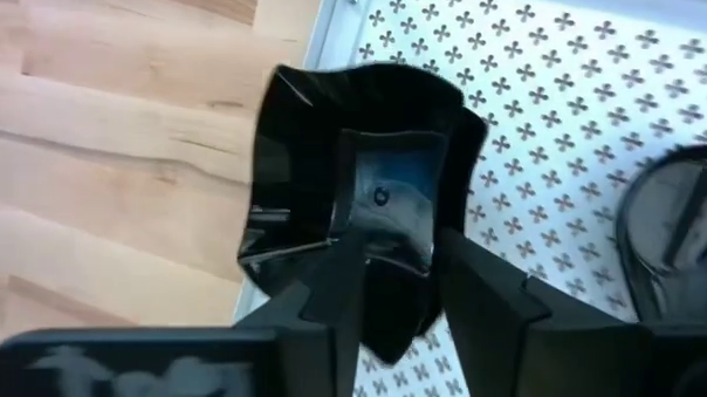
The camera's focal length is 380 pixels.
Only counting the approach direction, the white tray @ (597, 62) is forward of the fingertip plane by 7.1 cm.
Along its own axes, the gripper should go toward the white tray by 8.4 cm right and 4.8 cm up.
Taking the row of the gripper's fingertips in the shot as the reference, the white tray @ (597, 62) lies above it.
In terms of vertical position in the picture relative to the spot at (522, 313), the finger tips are further up.
